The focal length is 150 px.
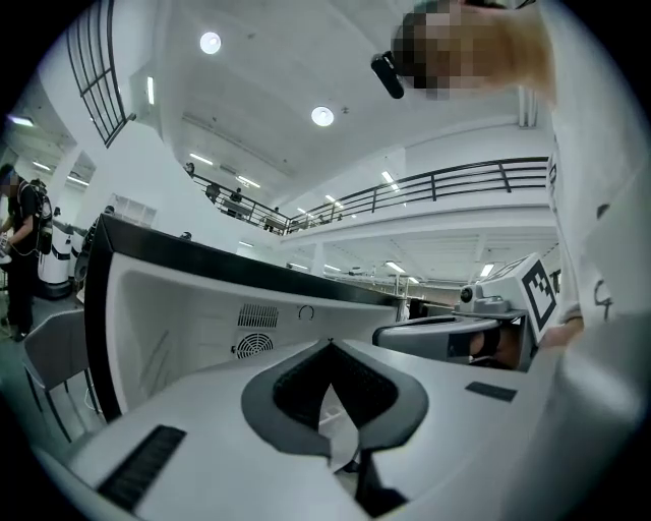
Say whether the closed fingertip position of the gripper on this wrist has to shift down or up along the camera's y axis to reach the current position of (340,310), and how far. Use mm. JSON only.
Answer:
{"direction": "down", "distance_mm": 69}

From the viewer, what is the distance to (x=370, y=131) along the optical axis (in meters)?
3.103

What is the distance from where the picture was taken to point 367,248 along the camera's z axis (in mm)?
3972

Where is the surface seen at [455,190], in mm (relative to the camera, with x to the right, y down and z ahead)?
(2193, -1228, 2060)

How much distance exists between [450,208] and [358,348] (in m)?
2.647

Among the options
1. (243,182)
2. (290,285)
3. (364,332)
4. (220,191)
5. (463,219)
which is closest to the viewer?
(290,285)

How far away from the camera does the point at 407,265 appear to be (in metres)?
4.479

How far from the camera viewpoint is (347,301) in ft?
0.607

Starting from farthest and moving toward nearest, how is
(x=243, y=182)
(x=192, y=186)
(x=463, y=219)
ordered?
(x=243, y=182) > (x=192, y=186) > (x=463, y=219)

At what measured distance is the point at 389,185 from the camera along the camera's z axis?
9.886 ft

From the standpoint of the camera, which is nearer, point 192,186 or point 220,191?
point 192,186

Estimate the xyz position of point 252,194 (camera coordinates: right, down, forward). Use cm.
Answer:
(-311.0, -279.5, 573.3)

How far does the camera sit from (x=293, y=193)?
5.439 metres

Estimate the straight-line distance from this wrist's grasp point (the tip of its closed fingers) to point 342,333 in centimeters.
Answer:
26.7

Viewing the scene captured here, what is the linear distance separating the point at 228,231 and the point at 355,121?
4.073 m

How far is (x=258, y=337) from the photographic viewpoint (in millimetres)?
296

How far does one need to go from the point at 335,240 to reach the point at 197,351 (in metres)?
3.510

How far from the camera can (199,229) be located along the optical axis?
265.9 cm

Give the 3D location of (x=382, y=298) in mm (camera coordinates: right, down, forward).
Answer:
(91, 60, 241)

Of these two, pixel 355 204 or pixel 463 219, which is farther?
pixel 355 204

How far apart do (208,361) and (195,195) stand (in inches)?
151.58

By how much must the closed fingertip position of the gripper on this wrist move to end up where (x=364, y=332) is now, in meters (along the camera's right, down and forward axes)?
(0.070, 0.095, 0.193)

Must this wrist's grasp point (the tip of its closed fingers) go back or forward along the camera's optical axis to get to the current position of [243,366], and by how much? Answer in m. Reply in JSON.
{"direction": "back", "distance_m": 0.050}

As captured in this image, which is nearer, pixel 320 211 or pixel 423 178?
pixel 423 178

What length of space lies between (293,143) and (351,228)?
135.26 inches

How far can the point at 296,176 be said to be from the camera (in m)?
5.479

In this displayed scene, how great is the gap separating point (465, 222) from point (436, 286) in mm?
4400
